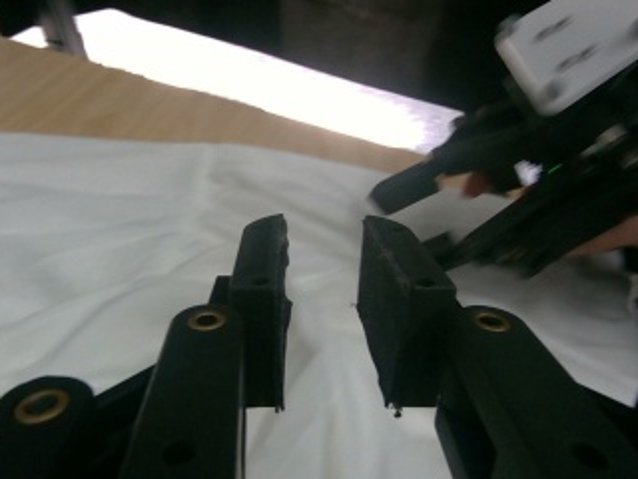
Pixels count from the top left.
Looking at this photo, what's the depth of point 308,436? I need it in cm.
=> 21.7
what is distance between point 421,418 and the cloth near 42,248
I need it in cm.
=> 25.3
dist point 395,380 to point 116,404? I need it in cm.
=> 5.0
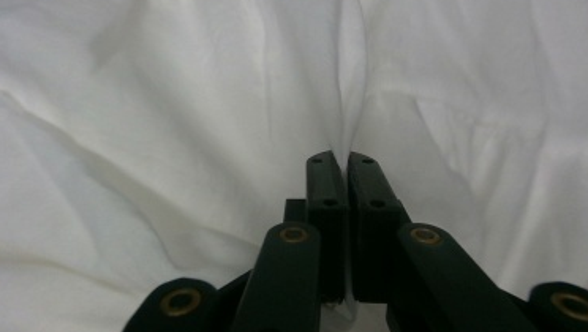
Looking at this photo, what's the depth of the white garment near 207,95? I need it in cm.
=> 16.2
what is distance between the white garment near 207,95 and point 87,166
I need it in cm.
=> 5.8
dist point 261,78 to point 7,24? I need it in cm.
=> 12.7
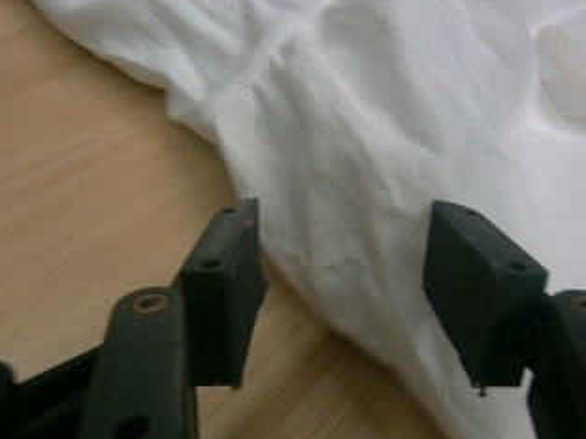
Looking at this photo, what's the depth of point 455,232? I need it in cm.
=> 8.8
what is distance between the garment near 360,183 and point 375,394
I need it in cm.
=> 7.2
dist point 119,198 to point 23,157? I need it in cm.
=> 4.9
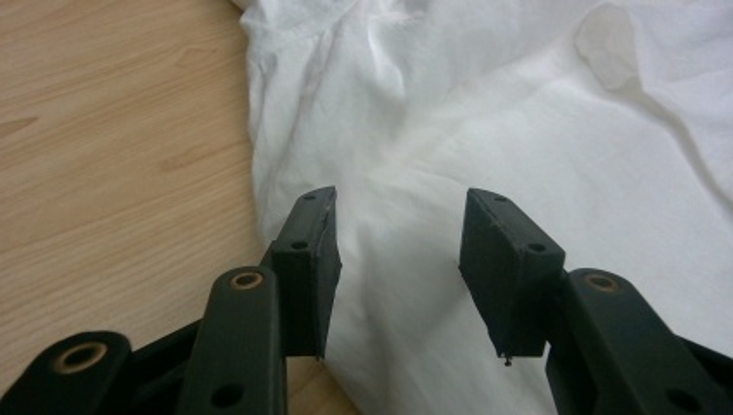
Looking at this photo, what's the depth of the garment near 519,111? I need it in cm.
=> 18.3
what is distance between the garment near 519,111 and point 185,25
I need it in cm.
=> 18.2
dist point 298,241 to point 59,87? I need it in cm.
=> 17.3
